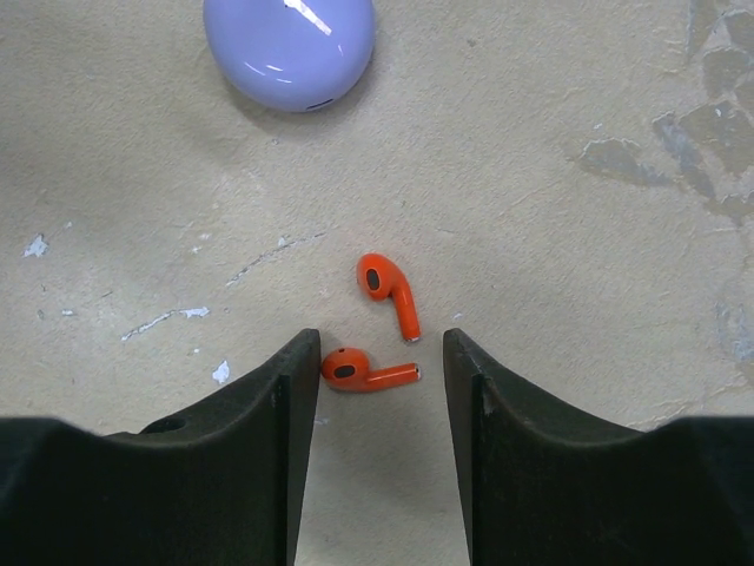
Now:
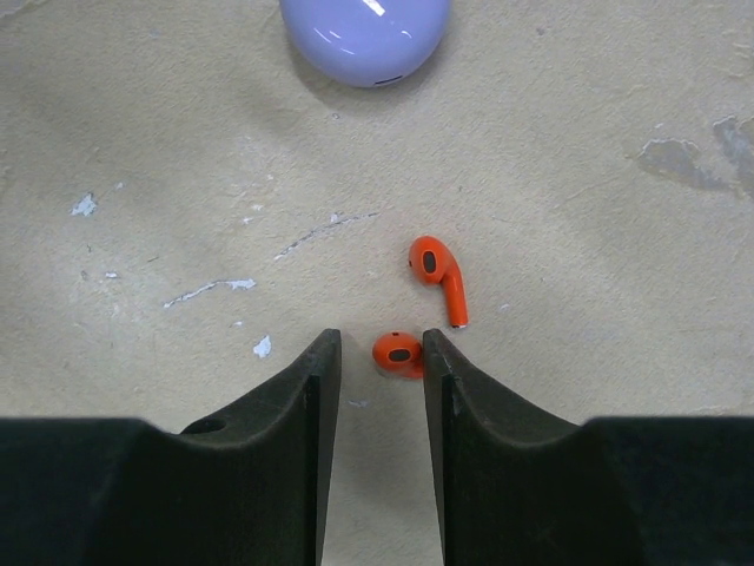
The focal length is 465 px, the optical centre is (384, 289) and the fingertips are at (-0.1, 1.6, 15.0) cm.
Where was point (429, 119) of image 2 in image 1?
[367, 137]
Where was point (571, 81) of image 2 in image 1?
[506, 89]
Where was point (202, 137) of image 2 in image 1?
[145, 172]
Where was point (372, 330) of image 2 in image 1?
[329, 348]
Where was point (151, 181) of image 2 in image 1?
[99, 218]
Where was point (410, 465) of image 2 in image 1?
[377, 478]
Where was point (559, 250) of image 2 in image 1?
[507, 256]
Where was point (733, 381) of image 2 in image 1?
[693, 373]
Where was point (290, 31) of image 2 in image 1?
[220, 64]
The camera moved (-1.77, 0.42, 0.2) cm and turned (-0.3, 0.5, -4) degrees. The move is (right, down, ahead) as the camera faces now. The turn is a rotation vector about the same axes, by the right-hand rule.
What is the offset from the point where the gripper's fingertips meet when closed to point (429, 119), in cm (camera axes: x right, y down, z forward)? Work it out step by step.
In image 1: (367, 137)
Lens distortion: small
Without the rotation = (367, 137) rotated by (0.3, -0.5, 4) degrees = (374, 133)
Disparity in x = 374 - 429 = -55 px
Pixels from centre = 374 - 384 = -10 px
Depth = (focal length * move right - pixels from centre * move ahead) / disparity = (465 * (-1.77) - (-10) * 0.2) / (-55) = (-823.05 - (-2)) / (-55) = -821.05 / (-55) = 14.9 cm
Right of the camera = (x - centre x) * depth / focal length = (429 - 384) * 14.9 / 465 = 1.4 cm
Down from the camera = (y - centre y) * depth / focal length = (119 - 289) * 14.9 / 465 = -5.4 cm
Offset = (right, down, depth) - fingertips = (1.4, -5.4, 14.9) - (-0.1, 1.6, 15.0) = (1.5, -7.0, -0.1) cm
Between the fingers? no
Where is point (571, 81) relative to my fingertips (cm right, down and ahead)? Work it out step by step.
In image 1: (506, 89)
Lens distortion: small
Without the rotation = (506, 89) rotated by (0.3, -0.5, 4) degrees = (516, 95)
Disparity in x = 516 - 571 = -55 px
Pixels from centre = 516 - 384 = 132 px
Depth = (focal length * move right - pixels from centre * move ahead) / disparity = (465 * (-1.77) - 132 * 0.2) / (-55) = (-823.05 - 26.4) / (-55) = -849.45 / (-55) = 15.4 cm
Right of the camera ≈ 6.3 cm
Down from the camera ≈ -7.0 cm
Offset = (right, down, depth) - fingertips = (6.3, -7.0, 15.4) - (-0.1, 1.6, 15.0) = (6.4, -8.6, 0.4) cm
Between the fingers? no
